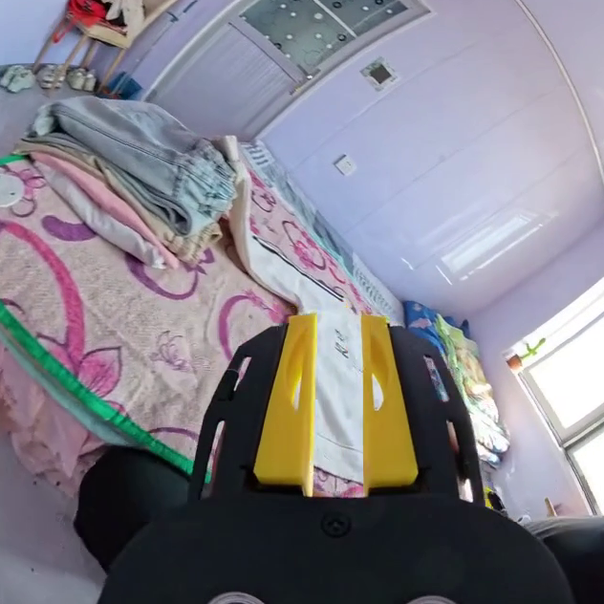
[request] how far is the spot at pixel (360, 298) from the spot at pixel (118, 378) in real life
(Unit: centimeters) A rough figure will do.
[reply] 121 cm
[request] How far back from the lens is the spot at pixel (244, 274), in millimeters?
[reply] 685 mm
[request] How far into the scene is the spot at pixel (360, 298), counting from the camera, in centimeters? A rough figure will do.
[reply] 137 cm
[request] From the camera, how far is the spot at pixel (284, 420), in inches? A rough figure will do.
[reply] 3 in
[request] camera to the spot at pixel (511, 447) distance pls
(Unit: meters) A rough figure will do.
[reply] 1.21 m
